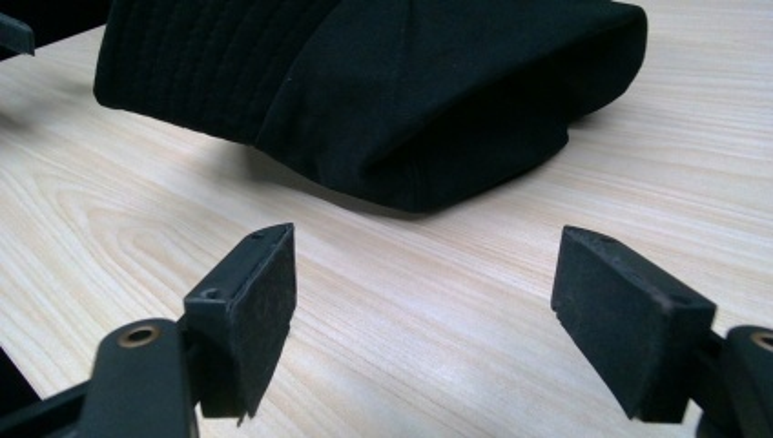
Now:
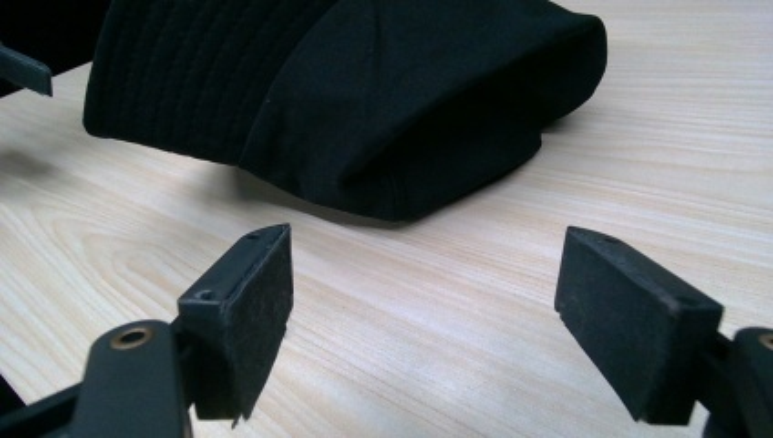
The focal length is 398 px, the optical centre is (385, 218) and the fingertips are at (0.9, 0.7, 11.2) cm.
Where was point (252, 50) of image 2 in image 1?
[275, 23]
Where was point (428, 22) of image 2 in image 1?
[464, 4]
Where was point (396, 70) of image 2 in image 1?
[429, 53]
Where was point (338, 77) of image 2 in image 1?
[366, 58]
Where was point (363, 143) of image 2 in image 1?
[389, 129]
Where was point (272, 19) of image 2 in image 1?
out of view
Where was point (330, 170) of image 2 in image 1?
[352, 156]
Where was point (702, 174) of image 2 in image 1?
[737, 180]
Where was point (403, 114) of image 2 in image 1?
[434, 101]
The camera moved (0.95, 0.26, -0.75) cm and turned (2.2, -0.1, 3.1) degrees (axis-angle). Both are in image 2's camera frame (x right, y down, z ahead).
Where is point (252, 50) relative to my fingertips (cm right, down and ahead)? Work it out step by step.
Match in image 1: (275, 23)
Lens distortion: small
With the camera's turn undone = (275, 23) rotated by (-2.2, 0.1, -3.1) degrees = (268, 48)
Parallax in x = 268 − 252 = 16 px
Pixels from centre = 268 − 385 = -117 px
Depth = (focal length × move right − pixels from centre × move ahead) / parallax = (398 × 0.95 − (-117) × (-0.75)) / 16 = (378.1 − 87.75) / 16 = 290.35 / 16 = 18.1 cm
Right of the camera = (x − centre x) × depth / focal length = (252 − 385) × 18.1 / 398 = -6.0 cm
Down from the camera = (y − centre y) × depth / focal length = (50 − 218) × 18.1 / 398 = -7.6 cm
From the fingertips = (right, down, depth) − fingertips = (-6.0, -7.6, 18.1) − (0.9, 0.7, 11.2) = (-6.9, -8.3, 6.9) cm
Would the fingertips close on that exact spot? no
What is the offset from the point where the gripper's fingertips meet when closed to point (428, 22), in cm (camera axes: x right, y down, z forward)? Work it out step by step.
Match in image 1: (464, 4)
Lens distortion: small
With the camera's turn undone = (464, 4) rotated by (-2.2, 0.1, -3.1) degrees = (452, 19)
Parallax in x = 452 − 428 = 24 px
Pixels from centre = 452 − 385 = 67 px
Depth = (focal length × move right − pixels from centre × move ahead) / parallax = (398 × 0.95 − 67 × (-0.75)) / 24 = (378.1 − (-50.25)) / 24 = 428.35 / 24 = 17.8 cm
Right of the camera = (x − centre x) × depth / focal length = (428 − 385) × 17.8 / 398 = 1.9 cm
Down from the camera = (y − centre y) × depth / focal length = (22 − 218) × 17.8 / 398 = -8.8 cm
From the fingertips = (right, down, depth) − fingertips = (1.9, -8.8, 17.8) − (0.9, 0.7, 11.2) = (1.0, -9.5, 6.6) cm
Would the fingertips close on that exact spot? no
